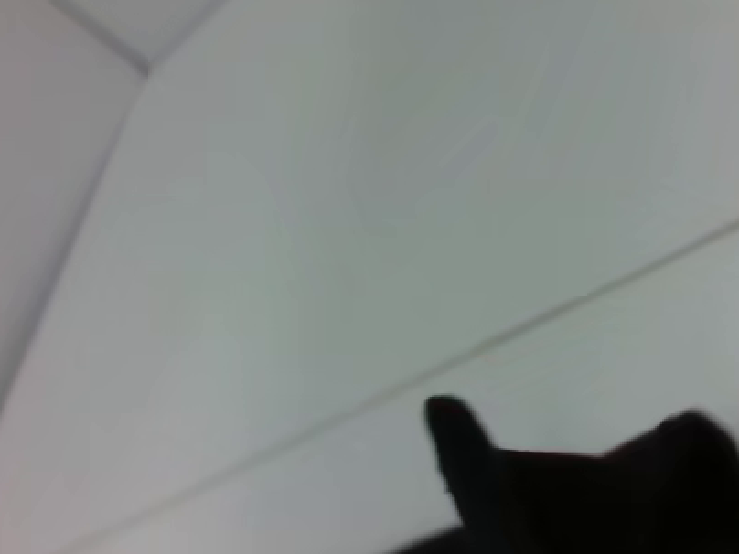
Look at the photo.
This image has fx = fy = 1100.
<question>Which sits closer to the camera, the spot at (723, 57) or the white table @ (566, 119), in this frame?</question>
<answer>spot at (723, 57)</answer>
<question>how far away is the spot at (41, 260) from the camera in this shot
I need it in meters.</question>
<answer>1.024</answer>
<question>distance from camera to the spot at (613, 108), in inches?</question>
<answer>17.8</answer>
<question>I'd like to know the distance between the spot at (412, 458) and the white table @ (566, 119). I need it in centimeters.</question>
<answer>16.1</answer>
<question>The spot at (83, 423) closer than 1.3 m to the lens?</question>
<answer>Yes</answer>
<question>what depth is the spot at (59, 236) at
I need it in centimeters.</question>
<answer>104.5</answer>
